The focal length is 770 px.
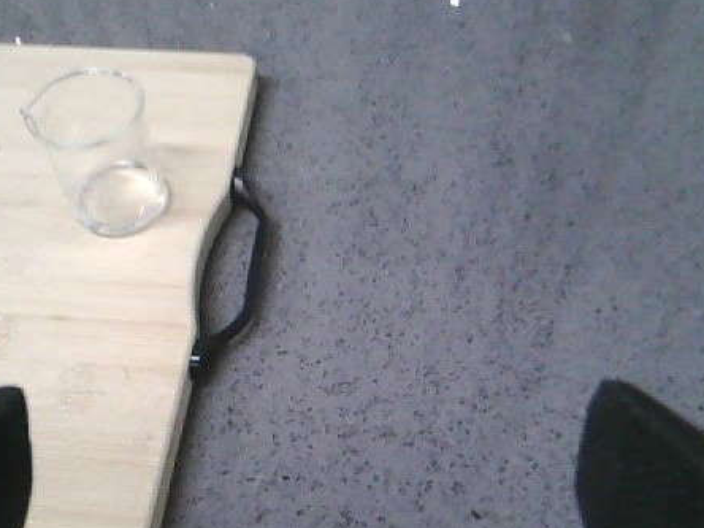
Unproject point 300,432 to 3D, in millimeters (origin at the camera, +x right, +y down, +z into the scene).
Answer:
(-21, 67, 312)

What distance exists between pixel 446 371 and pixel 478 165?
123 millimetres

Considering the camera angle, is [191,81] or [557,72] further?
[557,72]

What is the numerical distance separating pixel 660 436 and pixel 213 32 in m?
0.423

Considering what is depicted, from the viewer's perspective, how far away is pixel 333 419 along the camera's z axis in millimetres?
316

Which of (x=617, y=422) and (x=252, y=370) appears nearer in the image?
(x=617, y=422)

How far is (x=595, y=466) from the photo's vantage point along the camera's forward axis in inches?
3.97

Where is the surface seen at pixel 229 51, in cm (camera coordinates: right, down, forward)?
(-7.3, -12.7, 45.7)

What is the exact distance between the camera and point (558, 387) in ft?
1.071

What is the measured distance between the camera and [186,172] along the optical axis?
0.373m

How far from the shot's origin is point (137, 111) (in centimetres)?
30.6

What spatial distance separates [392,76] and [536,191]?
0.112m

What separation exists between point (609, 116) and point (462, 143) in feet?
0.272

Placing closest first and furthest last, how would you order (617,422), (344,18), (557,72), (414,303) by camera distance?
(617,422), (414,303), (557,72), (344,18)

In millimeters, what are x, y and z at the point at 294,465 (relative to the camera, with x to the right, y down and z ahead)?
(-23, 78, 304)

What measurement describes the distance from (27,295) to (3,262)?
23mm

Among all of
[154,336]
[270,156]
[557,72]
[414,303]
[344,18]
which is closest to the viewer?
[154,336]

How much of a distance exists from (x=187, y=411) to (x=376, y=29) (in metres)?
0.268

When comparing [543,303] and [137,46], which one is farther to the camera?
[137,46]

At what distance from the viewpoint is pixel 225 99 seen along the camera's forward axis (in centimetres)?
40.4

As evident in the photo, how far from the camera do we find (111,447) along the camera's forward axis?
0.945 feet

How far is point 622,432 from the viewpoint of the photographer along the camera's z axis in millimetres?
100

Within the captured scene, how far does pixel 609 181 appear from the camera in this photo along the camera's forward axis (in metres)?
0.395
